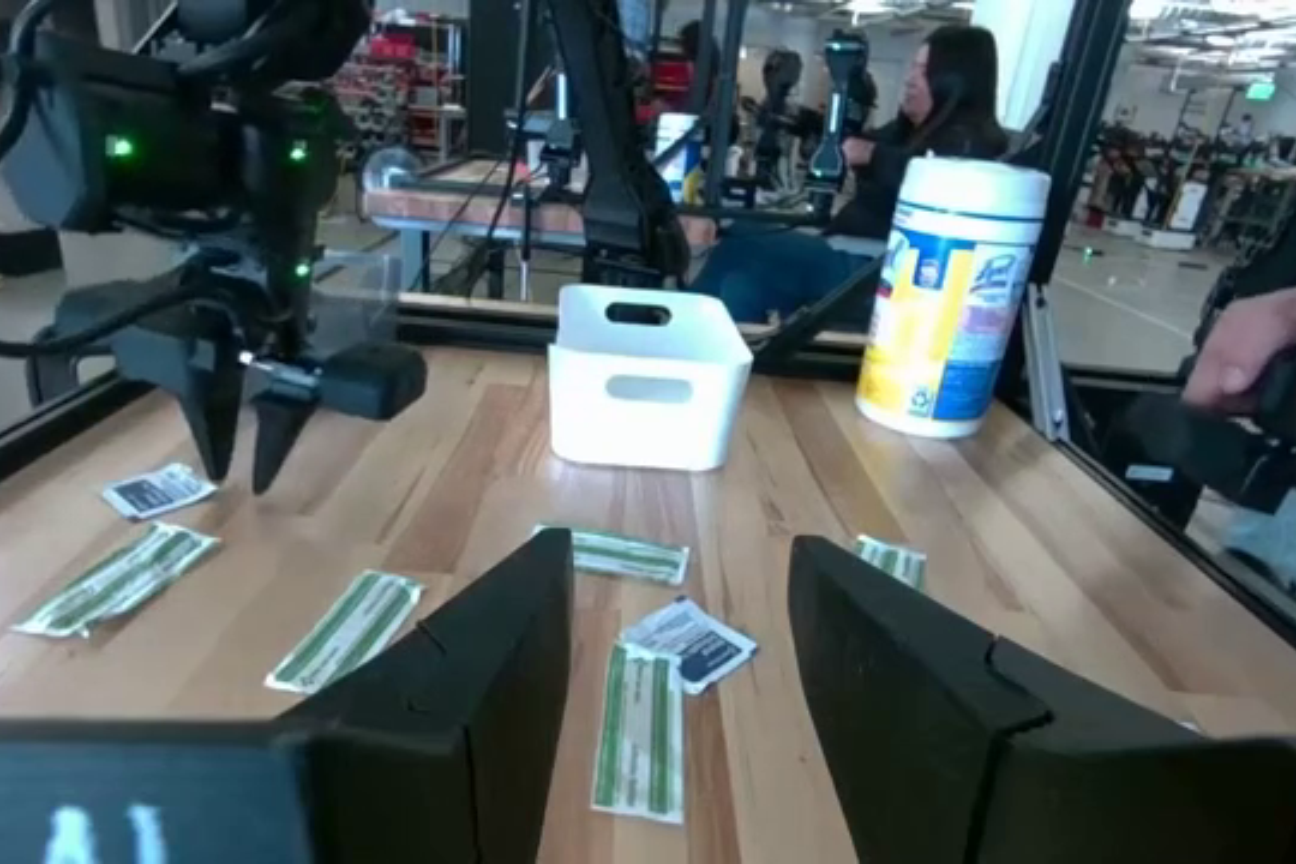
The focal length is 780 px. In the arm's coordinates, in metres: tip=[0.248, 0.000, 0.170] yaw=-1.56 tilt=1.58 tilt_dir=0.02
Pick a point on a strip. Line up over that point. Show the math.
Strip: pixel (346, 639)
Where the gripper would land: below the image
Gap right in the image ≈ -0.127 m
Gap up in the image ≈ 0.207 m
Image right, in the arm's axes = (cos(yaw), sin(yaw)) = (cos(-1.56), sin(-1.56)) = (0.011, -1.000)
Image up, in the arm's axes = (-sin(yaw), cos(yaw)) = (1.000, 0.011)
Move = gap right × image right + gap up × image up = -0.127 × (0.011, -1.000) + 0.207 × (1.000, 0.011) = (0.206, 0.129) m
Goal = tip + move = (0.248, 0.000) + (0.206, 0.129) = (0.454, 0.129) m
Distance to move = √(0.206² + 0.129²) = 0.243 m
Lined up already (within 0.02 m)? 0.243 ≥ 0.02, so no
